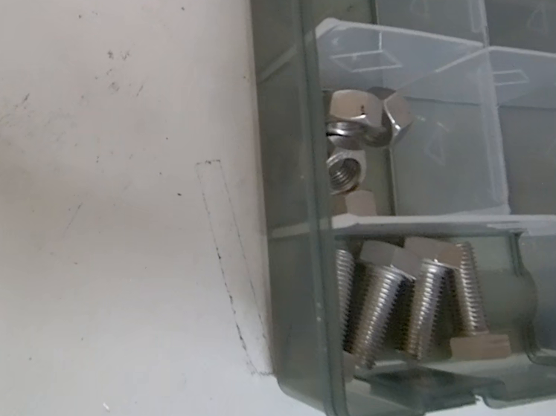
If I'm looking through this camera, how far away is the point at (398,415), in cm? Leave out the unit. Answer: 18.8
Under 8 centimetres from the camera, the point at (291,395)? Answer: No.
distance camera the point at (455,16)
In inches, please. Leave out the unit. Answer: 9.1
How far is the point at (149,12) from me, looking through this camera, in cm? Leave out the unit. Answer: 21.1
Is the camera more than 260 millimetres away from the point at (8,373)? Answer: No.
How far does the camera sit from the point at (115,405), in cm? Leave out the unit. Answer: 18.3
